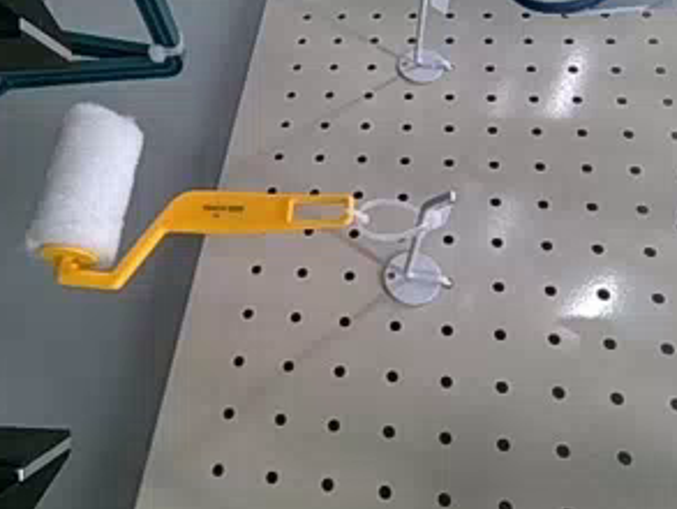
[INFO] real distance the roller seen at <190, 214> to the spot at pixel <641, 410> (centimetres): 25
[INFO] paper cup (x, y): Not in the image
